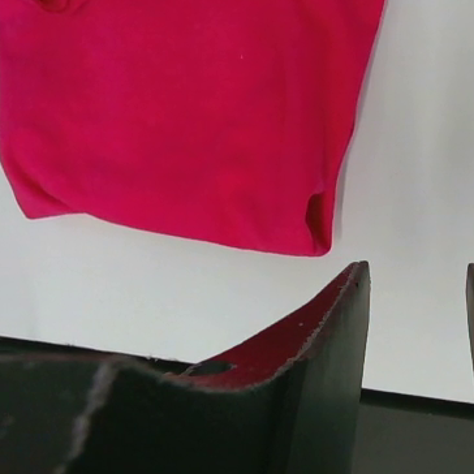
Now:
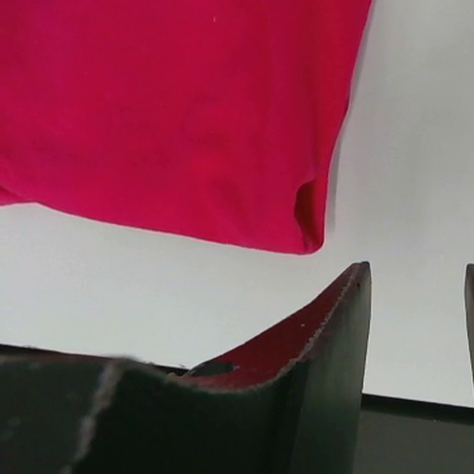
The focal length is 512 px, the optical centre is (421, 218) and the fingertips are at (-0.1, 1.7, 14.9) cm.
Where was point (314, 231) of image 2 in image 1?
[323, 236]
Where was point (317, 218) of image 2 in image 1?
[325, 224]
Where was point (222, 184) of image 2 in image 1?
[242, 196]
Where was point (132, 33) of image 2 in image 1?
[172, 67]
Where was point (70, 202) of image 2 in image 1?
[114, 212]
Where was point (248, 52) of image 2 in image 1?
[268, 83]
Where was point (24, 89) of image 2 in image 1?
[80, 115]
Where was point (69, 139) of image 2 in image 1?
[116, 158]
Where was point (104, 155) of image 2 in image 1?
[145, 171]
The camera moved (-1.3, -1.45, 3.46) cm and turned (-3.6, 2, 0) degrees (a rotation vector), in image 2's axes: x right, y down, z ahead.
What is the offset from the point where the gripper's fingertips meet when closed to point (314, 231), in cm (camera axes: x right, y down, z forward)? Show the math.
Match in image 1: (323, 236)
Lens distortion: small
With the camera's turn undone = (323, 236) rotated by (3.6, -2, 0) degrees = (304, 204)
Parallax in y = 204 - 231 = -27 px
Pixels from centre = 204 - 218 = -14 px
Depth = (focal length * move down - pixels from centre * move ahead) / parallax = (512 * (-1.45) - (-14) * 3.46) / (-27) = (-742.4 - (-48.44)) / (-27) = -693.96 / (-27) = 25.7 cm
Right of the camera = (x - centre x) * depth / focal length = (314 - 421) * 25.7 / 512 = -5.4 cm
Down from the camera = (y - centre y) * depth / focal length = (231 - 218) * 25.7 / 512 = 0.7 cm
Offset = (right, down, depth) - fingertips = (-5.4, 0.7, 25.7) - (-0.1, 1.7, 14.9) = (-5.3, -1.0, 10.8) cm
Between the fingers? no
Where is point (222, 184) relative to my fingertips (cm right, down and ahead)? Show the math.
Match in image 1: (242, 196)
Lens distortion: small
With the camera's turn undone = (242, 196) rotated by (3.6, -2, 0) degrees = (221, 163)
Parallax in y = 163 - 184 = -21 px
Pixels from centre = 163 - 218 = -55 px
Depth = (focal length * move down - pixels from centre * move ahead) / parallax = (512 * (-1.45) - (-55) * 3.46) / (-21) = (-742.4 - (-190.3)) / (-21) = -552.1 / (-21) = 26.3 cm
Right of the camera = (x - centre x) * depth / focal length = (222 - 421) * 26.3 / 512 = -10.2 cm
Down from the camera = (y - centre y) * depth / focal length = (184 - 218) * 26.3 / 512 = -1.7 cm
Offset = (right, down, depth) - fingertips = (-10.2, -1.7, 26.3) - (-0.1, 1.7, 14.9) = (-10.1, -3.4, 11.4) cm
Between the fingers? no
